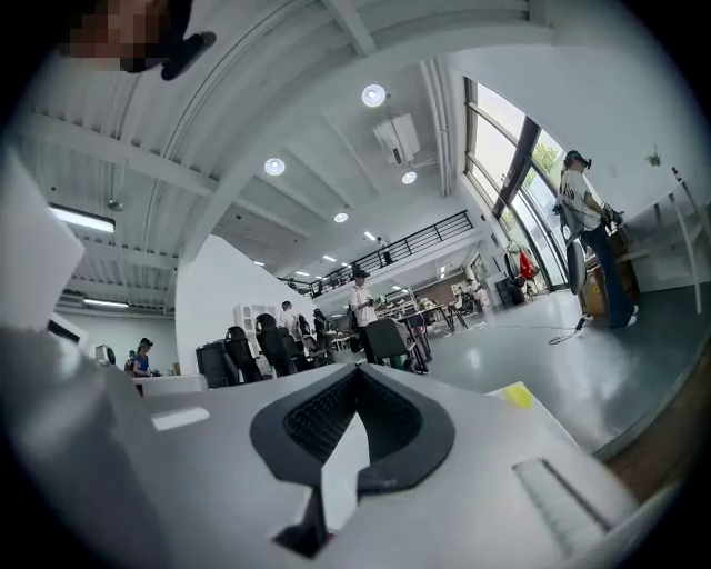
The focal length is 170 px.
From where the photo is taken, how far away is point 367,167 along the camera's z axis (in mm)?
5166

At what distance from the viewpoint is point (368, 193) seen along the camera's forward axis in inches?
257.12

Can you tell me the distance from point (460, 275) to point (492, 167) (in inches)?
161.93

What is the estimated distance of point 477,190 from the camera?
4199 mm

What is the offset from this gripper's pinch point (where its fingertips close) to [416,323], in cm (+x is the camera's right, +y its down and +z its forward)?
(90.1, 60.3, 239.0)

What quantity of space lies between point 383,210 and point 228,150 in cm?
624.5

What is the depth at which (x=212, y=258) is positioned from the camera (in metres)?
2.981

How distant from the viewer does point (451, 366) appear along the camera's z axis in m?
1.772

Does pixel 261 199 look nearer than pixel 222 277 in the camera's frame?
No

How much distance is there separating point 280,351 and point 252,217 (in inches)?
260.90

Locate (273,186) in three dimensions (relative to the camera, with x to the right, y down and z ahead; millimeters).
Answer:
(-2982, -3369, 5053)

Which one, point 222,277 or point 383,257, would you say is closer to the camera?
point 222,277

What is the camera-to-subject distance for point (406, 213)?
630.7cm

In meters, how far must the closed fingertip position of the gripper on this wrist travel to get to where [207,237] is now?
2.606

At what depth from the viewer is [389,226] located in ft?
21.823

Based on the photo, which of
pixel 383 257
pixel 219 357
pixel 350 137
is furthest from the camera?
pixel 383 257

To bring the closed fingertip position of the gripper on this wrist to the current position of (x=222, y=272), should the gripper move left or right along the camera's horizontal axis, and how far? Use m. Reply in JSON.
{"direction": "left", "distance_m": 3.003}

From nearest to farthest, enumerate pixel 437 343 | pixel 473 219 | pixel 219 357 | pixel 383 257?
pixel 219 357 < pixel 437 343 < pixel 473 219 < pixel 383 257

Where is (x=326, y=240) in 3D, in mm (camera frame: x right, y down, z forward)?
(-1562, -1980, 7805)

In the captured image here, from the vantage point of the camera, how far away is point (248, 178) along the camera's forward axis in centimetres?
126.3

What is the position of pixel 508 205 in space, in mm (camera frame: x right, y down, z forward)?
(3656, -1883, 3068)

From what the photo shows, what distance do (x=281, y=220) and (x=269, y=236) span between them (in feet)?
3.484

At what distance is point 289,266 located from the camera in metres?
8.616

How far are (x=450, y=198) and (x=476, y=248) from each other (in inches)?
84.78

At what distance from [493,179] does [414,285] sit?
4.811 metres

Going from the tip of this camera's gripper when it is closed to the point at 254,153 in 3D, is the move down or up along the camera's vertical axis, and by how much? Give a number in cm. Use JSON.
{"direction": "up", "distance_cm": 113.1}
